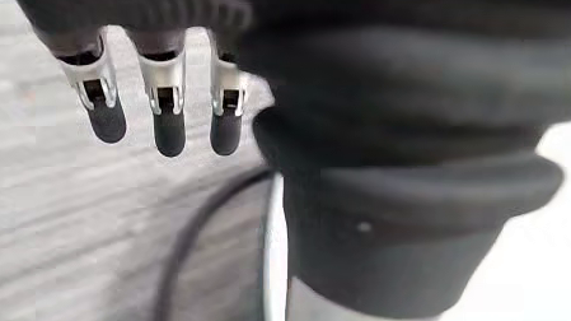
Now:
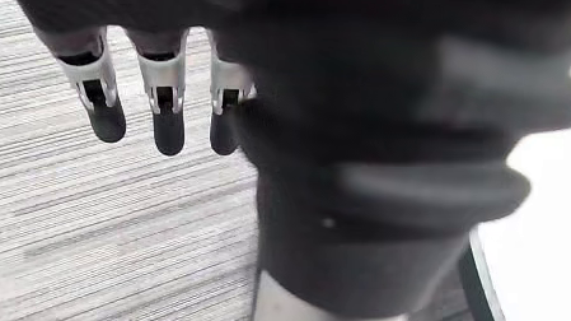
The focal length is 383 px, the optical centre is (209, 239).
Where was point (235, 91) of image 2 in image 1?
on the gripper
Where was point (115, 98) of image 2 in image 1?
on the gripper
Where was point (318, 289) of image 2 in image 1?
on the gripper
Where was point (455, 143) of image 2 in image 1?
on the gripper
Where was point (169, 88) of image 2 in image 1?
on the gripper
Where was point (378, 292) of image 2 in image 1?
on the gripper
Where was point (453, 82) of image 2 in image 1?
on the gripper
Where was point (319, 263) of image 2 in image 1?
on the gripper
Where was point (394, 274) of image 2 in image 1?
on the gripper
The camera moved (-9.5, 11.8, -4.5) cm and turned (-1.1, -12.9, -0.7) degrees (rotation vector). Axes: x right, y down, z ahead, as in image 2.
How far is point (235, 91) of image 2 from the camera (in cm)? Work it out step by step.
Match in image 1: it moves with the camera, so can't triangulate
Depth ~ 16.1 cm
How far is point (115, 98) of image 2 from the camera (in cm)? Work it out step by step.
Match in image 1: it moves with the camera, so can't triangulate
Depth ~ 15.8 cm
